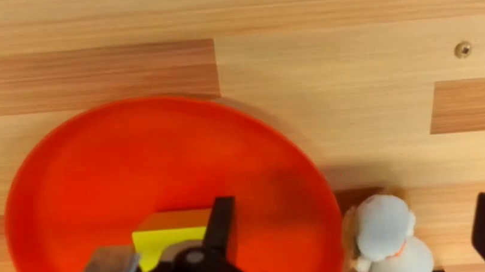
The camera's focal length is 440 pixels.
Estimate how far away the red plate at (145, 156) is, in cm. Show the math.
Real size ≈ 18.0 cm
Edge pixels: (5, 212), (334, 198)
Size in pixels = sqrt((334 - 5)^2 + (212 - 198)^2) = 329 px
Depth = focal length * real size / size in pixels = 440 * 18.0 / 329 = 24.1 cm
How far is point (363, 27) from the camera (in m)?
0.218
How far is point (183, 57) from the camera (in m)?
0.224
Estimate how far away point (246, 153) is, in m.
0.241
